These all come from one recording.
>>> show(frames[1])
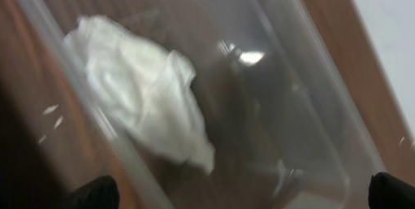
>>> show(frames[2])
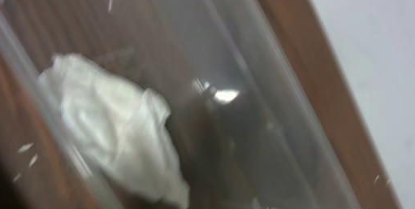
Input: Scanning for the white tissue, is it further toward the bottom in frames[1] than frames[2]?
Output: No.
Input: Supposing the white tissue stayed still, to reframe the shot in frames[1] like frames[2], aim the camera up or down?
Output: Up.
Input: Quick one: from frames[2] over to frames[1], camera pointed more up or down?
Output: Down.
